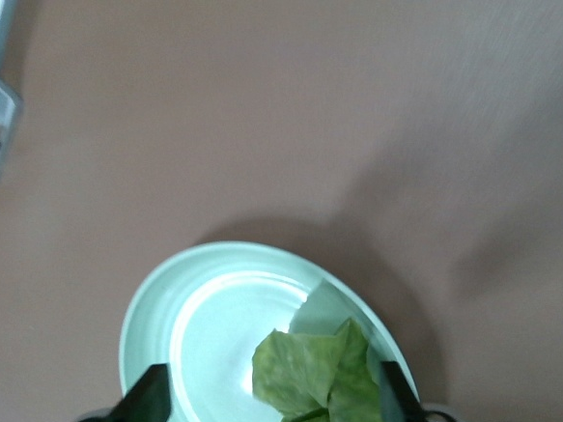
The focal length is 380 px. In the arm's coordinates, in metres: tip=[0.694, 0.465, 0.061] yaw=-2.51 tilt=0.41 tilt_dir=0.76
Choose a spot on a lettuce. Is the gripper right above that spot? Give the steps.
Lettuce: at (323, 396)
Going straight down, the gripper lands at: (289, 354)
Gap right in the picture ≈ 0.019 m
Gap up in the picture ≈ -0.013 m
Picture right, in the arm's axes = (cos(yaw), sin(yaw)) = (cos(-2.51), sin(-2.51)) = (-0.807, -0.590)
Picture up, in the arm's axes = (-sin(yaw), cos(yaw)) = (0.590, -0.807)
Move = gap right × picture right + gap up × picture up = 0.019 × (-0.807, -0.590) + (-0.013) × (0.590, -0.807) = (-0.023, -0.001) m
New position = tip + move = (0.694, 0.465) + (-0.023, -0.001) = (0.671, 0.464) m
Length of the move = √((-0.023)² + (-0.001)²) = 0.023 m
Lined up (within 0.02 m)? 0.023 ≥ 0.02, so no
